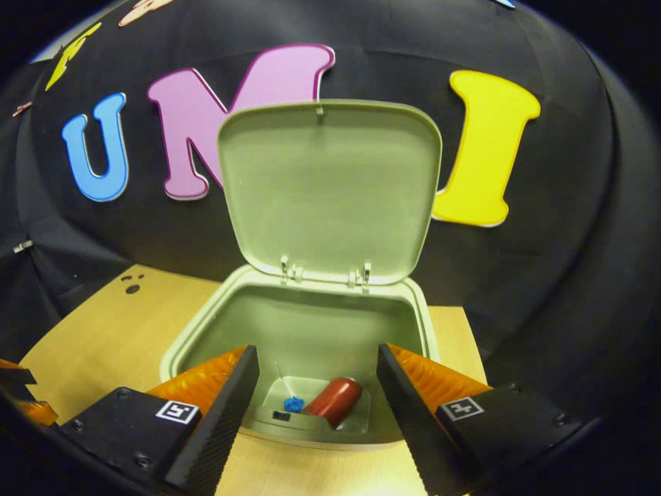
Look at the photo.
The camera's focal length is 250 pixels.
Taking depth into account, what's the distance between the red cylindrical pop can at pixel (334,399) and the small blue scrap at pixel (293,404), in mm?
71mm
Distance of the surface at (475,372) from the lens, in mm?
389mm
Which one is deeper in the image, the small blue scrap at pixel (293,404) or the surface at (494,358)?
The surface at (494,358)
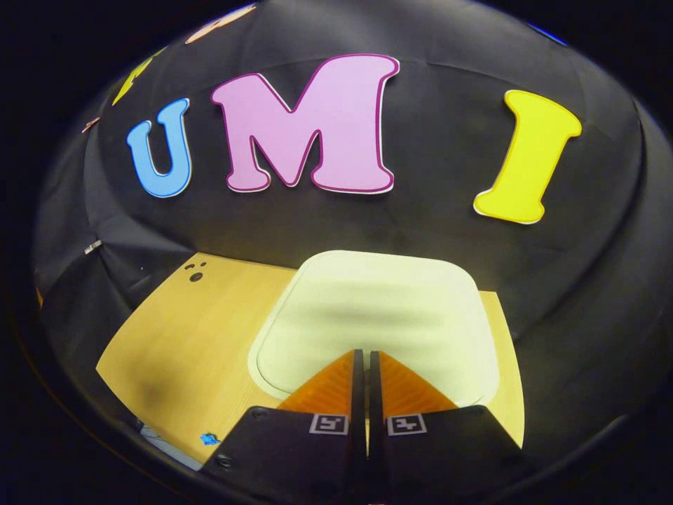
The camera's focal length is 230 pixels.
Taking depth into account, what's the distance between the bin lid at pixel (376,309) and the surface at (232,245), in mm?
582mm
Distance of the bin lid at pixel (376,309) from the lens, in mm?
212mm
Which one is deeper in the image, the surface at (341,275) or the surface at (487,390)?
The surface at (341,275)
